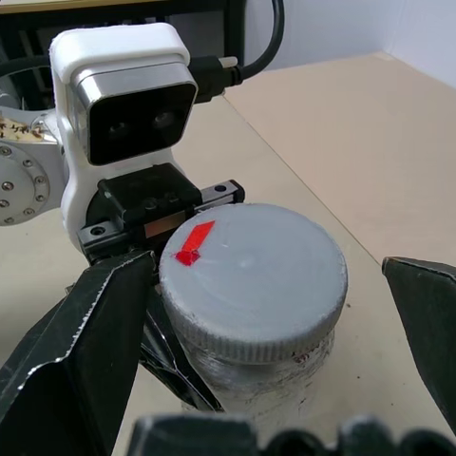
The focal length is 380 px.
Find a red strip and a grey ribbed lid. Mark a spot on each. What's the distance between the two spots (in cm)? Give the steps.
Red strip: at (189, 254), depth ≈ 9.8 cm
Grey ribbed lid: at (260, 298), depth ≈ 8.8 cm
Difference across the image ≈ 2.0 cm
Depth difference = 9.8 − 8.8 = 1.0 cm
Straight-line distance = √(difference across the image² + depth difference²) = √(2.0² + 1.0²) = 2.2 cm
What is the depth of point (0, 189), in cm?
18.8
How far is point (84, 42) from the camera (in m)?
0.117
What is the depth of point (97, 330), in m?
0.065
